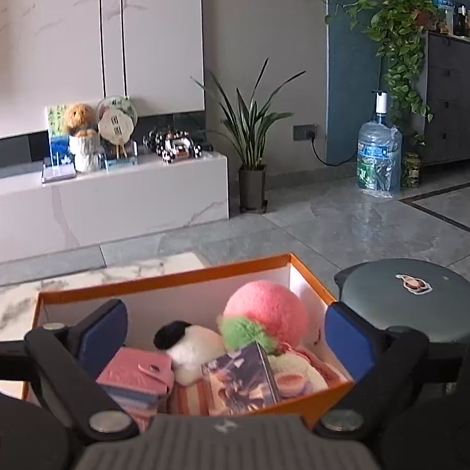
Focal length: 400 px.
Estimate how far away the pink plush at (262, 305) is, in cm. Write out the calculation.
Actual size: about 7.9 cm
Edge pixels: (235, 292), (307, 326)
Size in the image = sqrt((307 - 235)^2 + (326 - 292)^2) = 80 px
Depth = focal length * actual size / size in the image = 400 * 7.9 / 80 = 39.5 cm
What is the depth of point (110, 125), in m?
1.659
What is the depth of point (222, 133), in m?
2.004
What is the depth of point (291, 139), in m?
2.217
